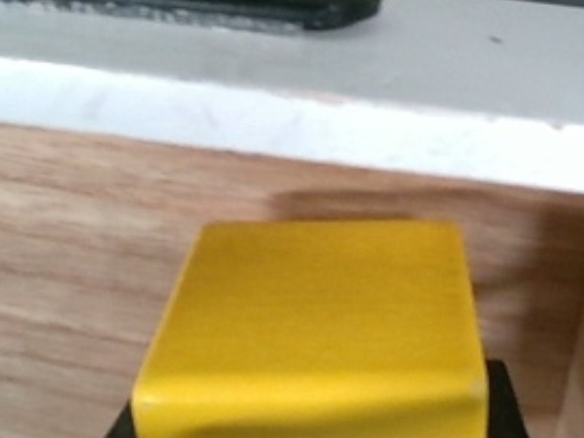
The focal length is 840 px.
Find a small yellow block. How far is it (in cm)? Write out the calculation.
Position in the image: (309, 402)
Endpoints: (137, 430), (484, 423)
Span in the image = √((484 − 137)² + (430 − 423)²) = 347 px
Physical span ≈ 4.7 cm
Depth = focal length × physical span ÷ span in the image = 840 × 4.7 ÷ 347 = 11.4 cm
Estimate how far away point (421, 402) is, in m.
0.111
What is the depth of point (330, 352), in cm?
11.7
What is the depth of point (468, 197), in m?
0.170
